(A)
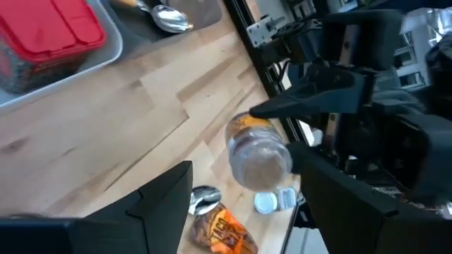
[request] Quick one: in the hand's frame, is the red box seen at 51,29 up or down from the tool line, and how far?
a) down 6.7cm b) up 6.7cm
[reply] b
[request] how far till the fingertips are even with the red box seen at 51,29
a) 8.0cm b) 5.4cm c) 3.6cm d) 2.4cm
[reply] a
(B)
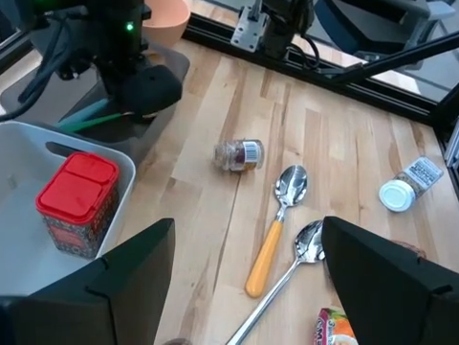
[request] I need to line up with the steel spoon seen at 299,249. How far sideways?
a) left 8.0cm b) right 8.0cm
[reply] b
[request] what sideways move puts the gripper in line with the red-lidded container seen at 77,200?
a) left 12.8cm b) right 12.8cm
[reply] a
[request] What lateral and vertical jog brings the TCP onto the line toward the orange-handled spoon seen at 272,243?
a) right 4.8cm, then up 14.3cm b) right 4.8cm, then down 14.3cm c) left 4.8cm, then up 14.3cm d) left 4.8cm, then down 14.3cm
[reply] b
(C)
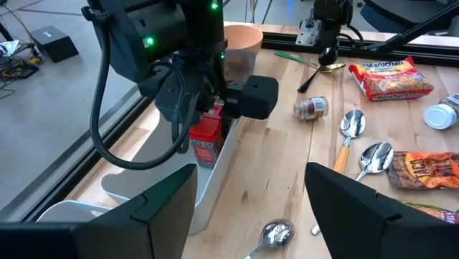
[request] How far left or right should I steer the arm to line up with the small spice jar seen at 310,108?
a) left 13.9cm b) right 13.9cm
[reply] b
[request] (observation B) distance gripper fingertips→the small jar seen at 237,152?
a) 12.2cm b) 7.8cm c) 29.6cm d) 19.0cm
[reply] c
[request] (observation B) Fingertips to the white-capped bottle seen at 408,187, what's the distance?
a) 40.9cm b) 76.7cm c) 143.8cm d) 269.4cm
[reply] a
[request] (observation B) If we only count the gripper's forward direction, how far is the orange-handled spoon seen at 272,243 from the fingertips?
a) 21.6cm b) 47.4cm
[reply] a
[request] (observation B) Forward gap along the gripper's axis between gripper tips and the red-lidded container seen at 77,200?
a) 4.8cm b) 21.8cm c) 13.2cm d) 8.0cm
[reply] c
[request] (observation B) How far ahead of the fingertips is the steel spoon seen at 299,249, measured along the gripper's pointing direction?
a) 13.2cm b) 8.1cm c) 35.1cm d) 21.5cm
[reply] d
